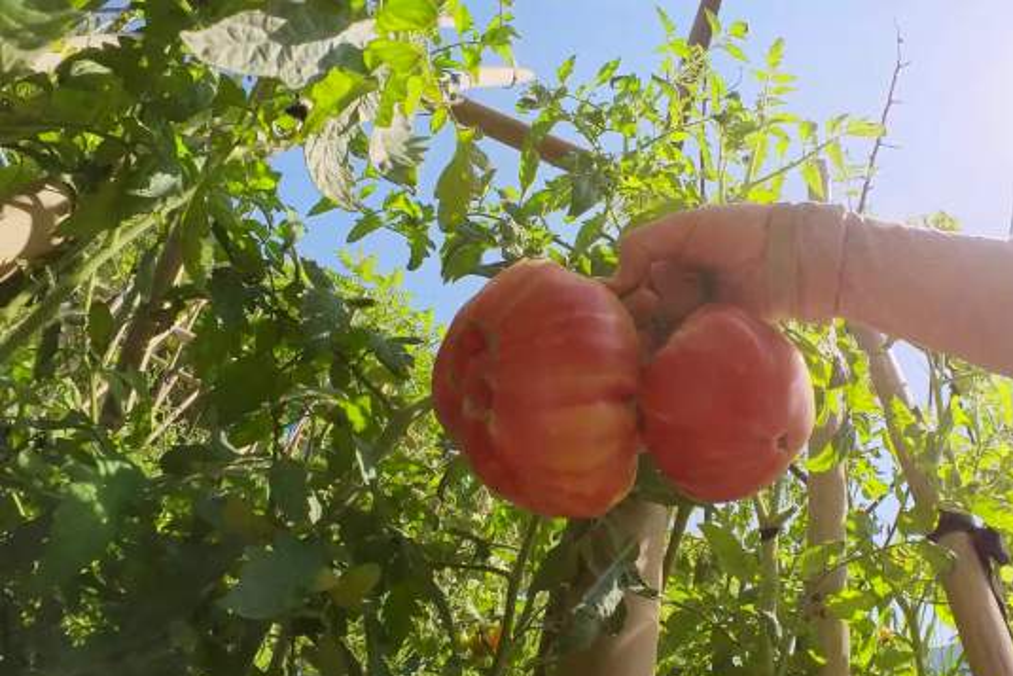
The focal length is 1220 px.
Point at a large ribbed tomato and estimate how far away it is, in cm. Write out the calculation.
Location: (544, 391)
Edges: (515, 264), (572, 515)
Size in the image = √((572 − 515)² + (515 − 264)²) = 257 px
True size ≈ 10.8 cm
Depth = focal length × true size / size in the image = 1220 × 10.8 / 257 = 51.3 cm
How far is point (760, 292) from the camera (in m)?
0.58
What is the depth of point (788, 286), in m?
0.57
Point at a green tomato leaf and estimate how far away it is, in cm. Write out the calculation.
Location: (281, 42)
Edges: (190, 48), (428, 4)
Size in the image = √((428 − 190)² + (48 − 4)²) = 242 px
True size ≈ 8.2 cm
Depth = focal length × true size / size in the image = 1220 × 8.2 / 242 = 41.3 cm
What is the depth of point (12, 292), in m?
0.70
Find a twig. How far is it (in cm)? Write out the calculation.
Location: (883, 122)
Edges: (860, 214), (898, 29)
Size in the image = √((898 − 860)² + (214 − 29)²) = 189 px
True size ≈ 14.1 cm
Depth = focal length × true size / size in the image = 1220 × 14.1 / 189 = 91.0 cm
